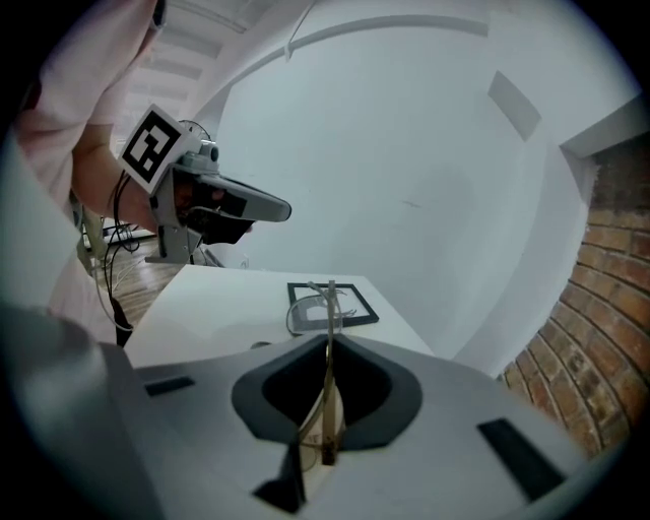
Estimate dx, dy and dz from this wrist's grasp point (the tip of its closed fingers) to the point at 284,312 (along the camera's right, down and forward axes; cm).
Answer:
(-8.7, 6.4, 20.8)

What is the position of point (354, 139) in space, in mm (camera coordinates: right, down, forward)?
(115, -517, 565)

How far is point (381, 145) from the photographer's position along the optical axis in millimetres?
518

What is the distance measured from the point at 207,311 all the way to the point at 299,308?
7.60 inches

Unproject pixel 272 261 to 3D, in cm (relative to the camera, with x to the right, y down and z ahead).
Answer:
(-37.4, 2.1, 99.5)

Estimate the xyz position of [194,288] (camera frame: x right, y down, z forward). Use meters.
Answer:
(-0.314, 0.072, 0.289)

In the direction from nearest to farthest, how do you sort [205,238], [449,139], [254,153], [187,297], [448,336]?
1. [205,238]
2. [187,297]
3. [449,139]
4. [448,336]
5. [254,153]

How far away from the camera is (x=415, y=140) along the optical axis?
1.462ft

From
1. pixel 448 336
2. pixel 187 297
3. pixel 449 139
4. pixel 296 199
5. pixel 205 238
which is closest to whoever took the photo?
pixel 205 238

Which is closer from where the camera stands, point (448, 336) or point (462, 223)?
point (462, 223)

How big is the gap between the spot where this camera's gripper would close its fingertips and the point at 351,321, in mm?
243

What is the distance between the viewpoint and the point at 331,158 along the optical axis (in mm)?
640

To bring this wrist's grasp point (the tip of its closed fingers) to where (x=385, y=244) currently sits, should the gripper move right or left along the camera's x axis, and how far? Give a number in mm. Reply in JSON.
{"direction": "right", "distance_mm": 238}

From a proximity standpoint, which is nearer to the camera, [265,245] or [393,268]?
[393,268]

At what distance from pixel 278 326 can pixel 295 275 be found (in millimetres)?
204

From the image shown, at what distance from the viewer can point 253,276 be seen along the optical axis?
0.402 m

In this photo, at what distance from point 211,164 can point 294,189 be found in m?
0.713

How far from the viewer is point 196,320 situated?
8.82 inches

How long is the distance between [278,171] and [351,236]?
1.979 ft

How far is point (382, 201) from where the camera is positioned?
0.570m

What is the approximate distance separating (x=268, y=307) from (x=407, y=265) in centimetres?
51.5

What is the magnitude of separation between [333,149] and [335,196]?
22.6cm

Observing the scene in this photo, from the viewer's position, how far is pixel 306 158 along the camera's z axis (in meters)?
0.711

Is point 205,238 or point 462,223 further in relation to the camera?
point 462,223

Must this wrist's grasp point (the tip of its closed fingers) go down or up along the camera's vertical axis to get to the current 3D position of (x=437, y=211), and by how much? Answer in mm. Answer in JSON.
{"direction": "up", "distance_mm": 220}

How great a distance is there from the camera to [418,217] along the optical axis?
51.0 centimetres

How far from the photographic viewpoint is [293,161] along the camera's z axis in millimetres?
756
